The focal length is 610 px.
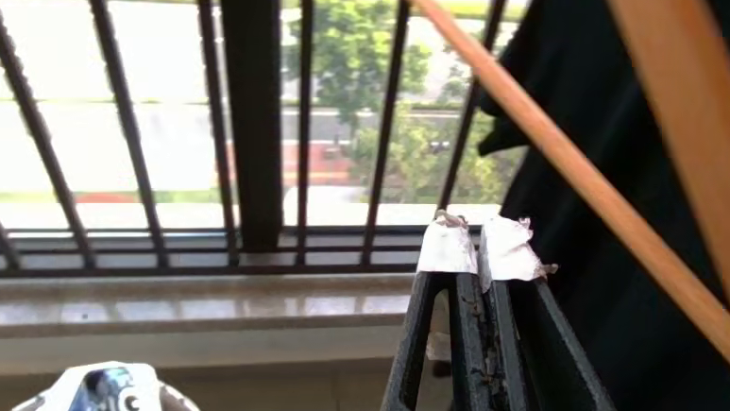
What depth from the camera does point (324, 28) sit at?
824mm

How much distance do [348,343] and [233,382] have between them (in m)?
0.291

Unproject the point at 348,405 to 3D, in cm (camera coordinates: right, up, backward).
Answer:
(-3.6, -47.7, -143.3)

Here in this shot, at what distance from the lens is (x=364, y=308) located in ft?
4.141

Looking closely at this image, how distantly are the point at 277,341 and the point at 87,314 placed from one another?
381 mm

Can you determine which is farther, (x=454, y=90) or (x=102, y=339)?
(x=102, y=339)

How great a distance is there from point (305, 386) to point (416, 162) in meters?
0.687

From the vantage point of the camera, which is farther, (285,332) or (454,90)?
(285,332)

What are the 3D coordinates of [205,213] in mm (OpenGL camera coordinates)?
(-303, -17, -1214)

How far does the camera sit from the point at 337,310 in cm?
126.0

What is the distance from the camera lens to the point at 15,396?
1345 millimetres

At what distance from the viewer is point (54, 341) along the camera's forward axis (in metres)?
1.256

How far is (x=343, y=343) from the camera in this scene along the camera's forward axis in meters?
1.401

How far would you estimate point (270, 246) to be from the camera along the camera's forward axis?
1.245 m

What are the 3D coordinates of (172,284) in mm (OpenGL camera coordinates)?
(-382, -161, -1258)

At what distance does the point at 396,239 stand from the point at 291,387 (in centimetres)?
48.4

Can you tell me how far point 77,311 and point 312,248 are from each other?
45.8 cm

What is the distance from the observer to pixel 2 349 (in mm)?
1272

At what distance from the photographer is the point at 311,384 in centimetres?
145.7

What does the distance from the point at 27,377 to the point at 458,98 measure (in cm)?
111.3
